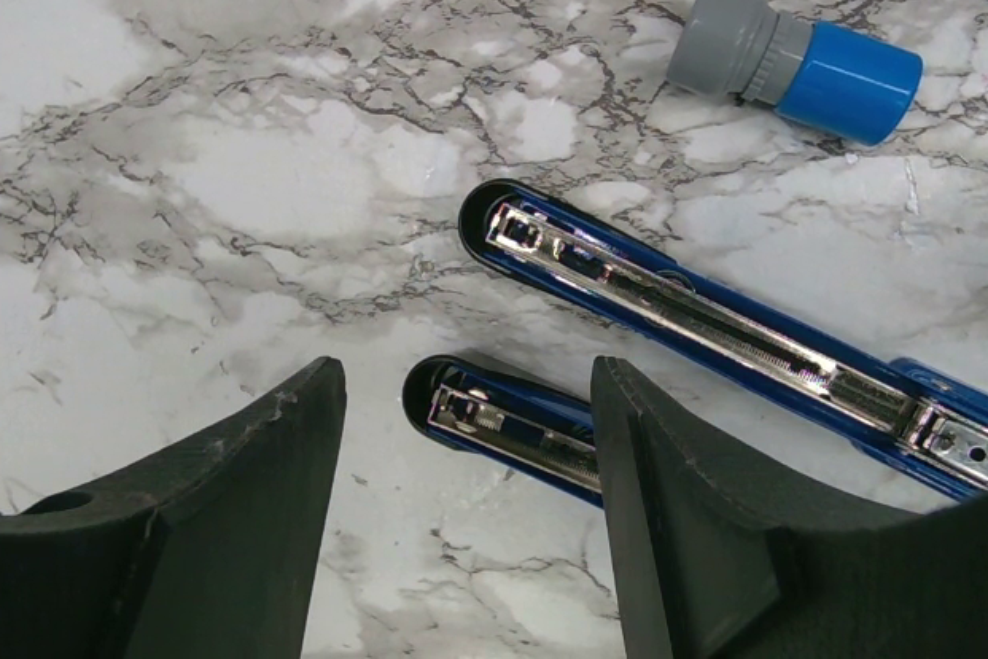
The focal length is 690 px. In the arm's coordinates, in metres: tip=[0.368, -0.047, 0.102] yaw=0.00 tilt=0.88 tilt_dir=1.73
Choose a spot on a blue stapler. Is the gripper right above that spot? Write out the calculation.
Blue stapler: at (715, 333)
Spot straight below the gripper: (530, 338)
Gap right in the image: about 0.058 m
Gap up in the image: about 0.004 m
Image right, in the arm's axes = (cos(yaw), sin(yaw)) = (cos(0.00), sin(0.00)) = (1.000, 0.000)
Image up, in the arm's axes = (-sin(yaw), cos(yaw)) = (0.000, 1.000)
Move = gap right * image right + gap up * image up = 0.058 * (1.000, 0.000) + 0.004 * (0.000, 1.000) = (0.058, 0.004) m
Target = tip + move = (0.368, -0.047) + (0.058, 0.004) = (0.426, -0.043) m
Length of the move = sqrt(0.058^2 + 0.004^2) = 0.058 m
Lined up (within 0.02 m)? 0.058 >= 0.02, so no
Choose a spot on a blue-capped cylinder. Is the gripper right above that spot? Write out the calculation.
Blue-capped cylinder: at (794, 58)
Spot straight below the gripper: (530, 338)
Gap right in the image: about 0.078 m
Gap up in the image: about 0.080 m
Image right, in the arm's axes = (cos(yaw), sin(yaw)) = (cos(0.00), sin(0.00)) = (1.000, 0.000)
Image up, in the arm's axes = (-sin(yaw), cos(yaw)) = (0.000, 1.000)
Move = gap right * image right + gap up * image up = 0.078 * (1.000, 0.000) + 0.080 * (0.000, 1.000) = (0.078, 0.080) m
Target = tip + move = (0.368, -0.047) + (0.078, 0.080) = (0.446, 0.033) m
Length of the move = sqrt(0.078^2 + 0.080^2) = 0.112 m
Lined up (within 0.02 m)? 0.112 >= 0.02, so no
